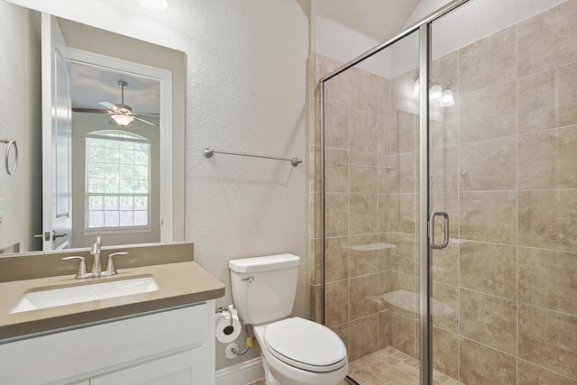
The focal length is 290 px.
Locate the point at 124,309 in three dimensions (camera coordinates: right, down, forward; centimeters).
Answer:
(-51, 37, 90)

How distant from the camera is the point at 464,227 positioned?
5.08ft

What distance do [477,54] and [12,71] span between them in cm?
219

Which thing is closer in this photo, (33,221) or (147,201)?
(33,221)

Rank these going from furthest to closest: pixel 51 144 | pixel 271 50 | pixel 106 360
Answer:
1. pixel 271 50
2. pixel 51 144
3. pixel 106 360

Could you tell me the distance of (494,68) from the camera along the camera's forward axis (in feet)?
4.84

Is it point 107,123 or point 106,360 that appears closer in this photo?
point 106,360

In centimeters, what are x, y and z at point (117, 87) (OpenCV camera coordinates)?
(-85, -52, 142)

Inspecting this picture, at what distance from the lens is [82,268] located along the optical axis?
4.01 feet

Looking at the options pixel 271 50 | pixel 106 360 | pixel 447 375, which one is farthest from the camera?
pixel 271 50

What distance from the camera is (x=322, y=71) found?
81.0 inches

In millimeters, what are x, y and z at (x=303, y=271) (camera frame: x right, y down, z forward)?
(106, 564, 2039)

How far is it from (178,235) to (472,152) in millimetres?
1629

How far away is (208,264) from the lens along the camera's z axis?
5.43ft

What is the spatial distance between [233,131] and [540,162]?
5.19 feet

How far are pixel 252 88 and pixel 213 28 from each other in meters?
0.40

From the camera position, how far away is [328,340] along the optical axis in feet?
4.57

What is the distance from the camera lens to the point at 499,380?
1.53 m

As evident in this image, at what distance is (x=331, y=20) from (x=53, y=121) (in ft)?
6.06

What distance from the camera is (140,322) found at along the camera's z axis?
0.93m

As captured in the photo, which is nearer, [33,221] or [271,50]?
[33,221]

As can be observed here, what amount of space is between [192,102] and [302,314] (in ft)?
5.15

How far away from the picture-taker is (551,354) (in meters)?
1.35
